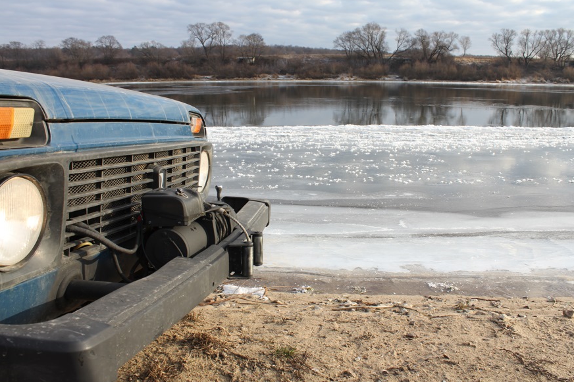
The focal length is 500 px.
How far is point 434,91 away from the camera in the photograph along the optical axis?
42136mm

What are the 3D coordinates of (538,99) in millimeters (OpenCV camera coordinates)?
(15999, -5830, 31862)

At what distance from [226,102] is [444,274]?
22.5m

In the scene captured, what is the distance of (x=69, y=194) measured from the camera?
6.79 ft

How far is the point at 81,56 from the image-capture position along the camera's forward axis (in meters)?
64.6

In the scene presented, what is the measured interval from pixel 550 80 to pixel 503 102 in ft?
167

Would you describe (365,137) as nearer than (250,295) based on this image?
No

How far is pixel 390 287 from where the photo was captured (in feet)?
13.2

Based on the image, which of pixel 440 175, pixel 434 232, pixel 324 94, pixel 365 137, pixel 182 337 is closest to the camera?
pixel 182 337

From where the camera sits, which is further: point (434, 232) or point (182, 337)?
point (434, 232)

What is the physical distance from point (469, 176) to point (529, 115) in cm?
1514

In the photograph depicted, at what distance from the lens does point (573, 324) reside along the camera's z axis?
321cm

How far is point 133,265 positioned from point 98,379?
96cm

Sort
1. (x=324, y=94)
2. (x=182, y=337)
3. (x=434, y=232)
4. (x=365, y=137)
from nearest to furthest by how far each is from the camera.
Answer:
1. (x=182, y=337)
2. (x=434, y=232)
3. (x=365, y=137)
4. (x=324, y=94)

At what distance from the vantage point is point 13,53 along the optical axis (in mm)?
28332

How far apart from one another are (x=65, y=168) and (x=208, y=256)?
0.79 m

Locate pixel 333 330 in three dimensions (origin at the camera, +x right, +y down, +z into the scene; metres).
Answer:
(0.28, 0.85, 3.09)

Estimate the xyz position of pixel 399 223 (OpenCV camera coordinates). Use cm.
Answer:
(130, 37, 578)

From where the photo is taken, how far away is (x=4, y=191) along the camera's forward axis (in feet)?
5.81

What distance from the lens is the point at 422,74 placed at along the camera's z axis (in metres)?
73.5

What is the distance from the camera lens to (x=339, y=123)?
1736 cm

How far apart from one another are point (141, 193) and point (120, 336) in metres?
0.98

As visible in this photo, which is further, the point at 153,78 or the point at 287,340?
the point at 153,78
